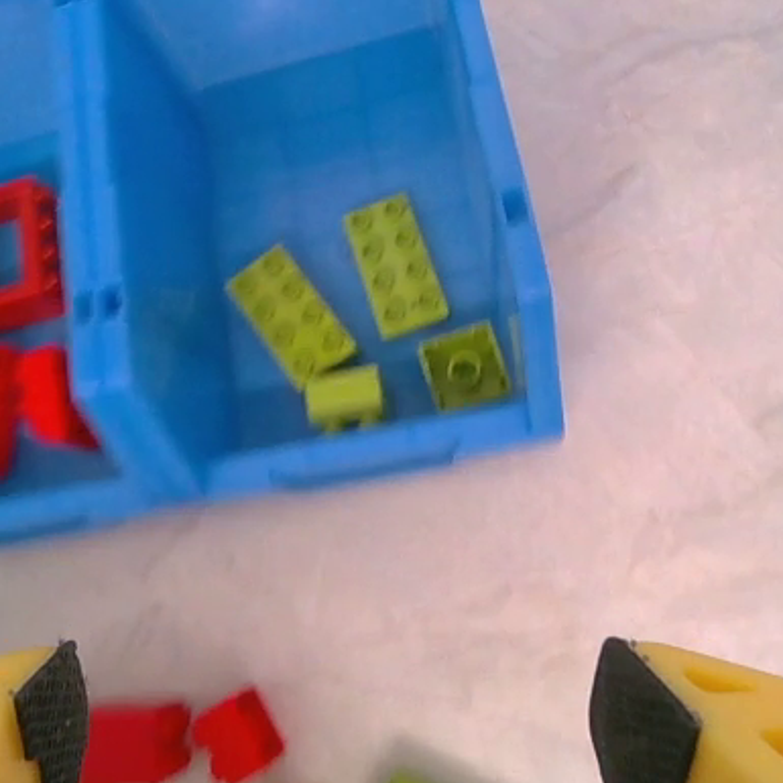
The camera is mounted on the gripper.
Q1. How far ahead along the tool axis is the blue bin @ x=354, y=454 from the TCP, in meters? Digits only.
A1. 0.196

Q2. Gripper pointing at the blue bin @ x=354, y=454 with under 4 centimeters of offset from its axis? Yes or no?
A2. No.

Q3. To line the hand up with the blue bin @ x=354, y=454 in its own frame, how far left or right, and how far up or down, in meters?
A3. 0.009 right, then 0.087 down

